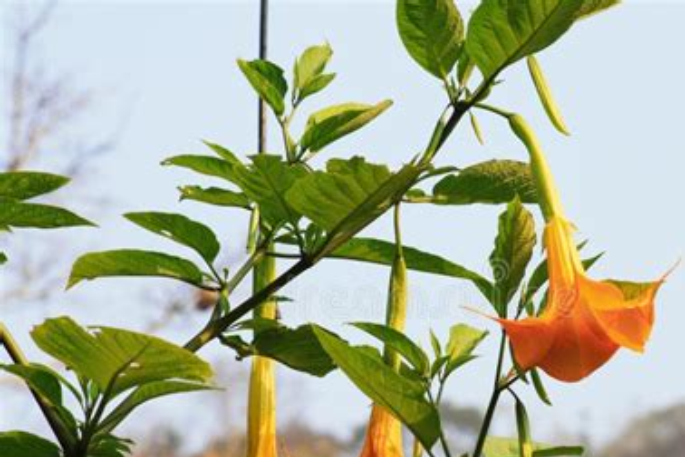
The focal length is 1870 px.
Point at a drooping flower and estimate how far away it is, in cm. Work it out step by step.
Pixel: (575, 296)
Edges: (519, 116), (593, 370)
Size in the image = sqrt((593 - 519)**2 + (370 - 116)**2) = 265 px
Actual size ~ 20.5 cm
Distance from the camera = focal length * actual size / size in the image = 1870 * 20.5 / 265 = 144.7 cm
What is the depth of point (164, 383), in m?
1.613
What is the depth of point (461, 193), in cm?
170.8
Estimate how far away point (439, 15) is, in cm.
163.8
